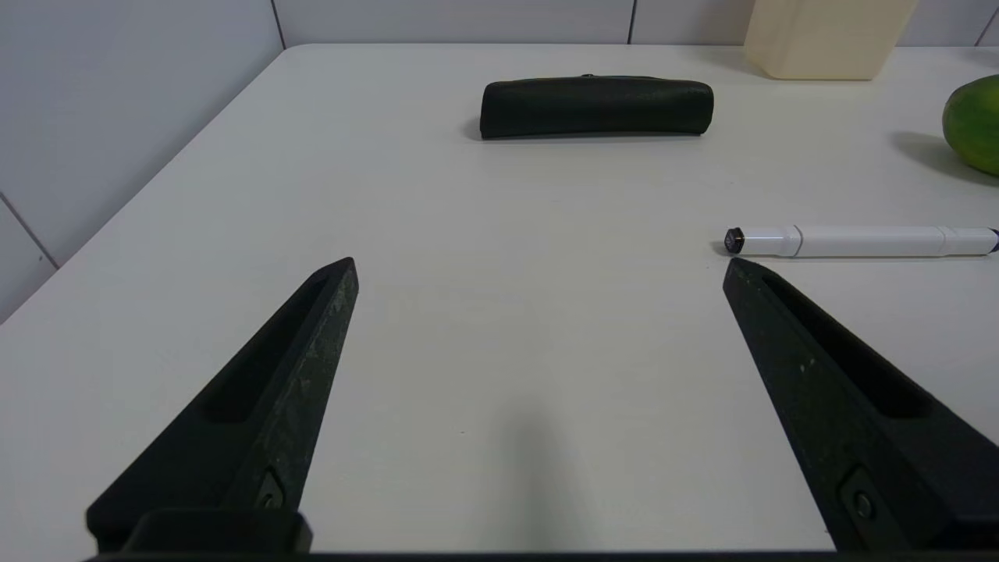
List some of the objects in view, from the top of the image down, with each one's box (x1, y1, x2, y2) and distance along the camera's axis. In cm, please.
beige container: [745, 0, 918, 80]; 46.4 cm
black pencil case: [479, 75, 713, 139]; 37.3 cm
white marker pen: [724, 226, 999, 258]; 27.2 cm

